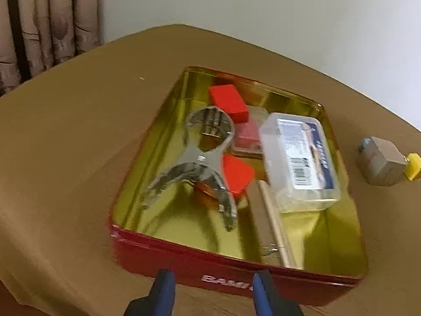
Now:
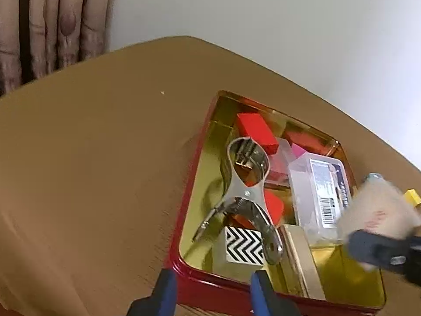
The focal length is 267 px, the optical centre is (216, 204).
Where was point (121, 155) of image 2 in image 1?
[94, 138]
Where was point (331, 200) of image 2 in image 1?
[304, 160]
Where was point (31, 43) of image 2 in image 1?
[26, 50]
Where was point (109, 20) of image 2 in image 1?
[101, 19]
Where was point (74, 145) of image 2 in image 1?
[52, 134]
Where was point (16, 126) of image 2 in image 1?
[4, 124]
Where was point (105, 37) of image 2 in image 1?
[100, 36]
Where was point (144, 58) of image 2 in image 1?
[127, 49]
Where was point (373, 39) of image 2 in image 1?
[359, 3]
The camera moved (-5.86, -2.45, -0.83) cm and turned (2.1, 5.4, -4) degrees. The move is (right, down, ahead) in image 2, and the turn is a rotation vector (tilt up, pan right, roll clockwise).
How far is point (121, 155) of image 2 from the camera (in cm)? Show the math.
In image 1: (94, 138)
Lens distortion: too large to triangulate
Estimated depth ~ 28.3 cm
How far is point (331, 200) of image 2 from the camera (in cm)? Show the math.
In image 1: (304, 160)
Lens distortion: too large to triangulate
Estimated depth ~ 26.8 cm
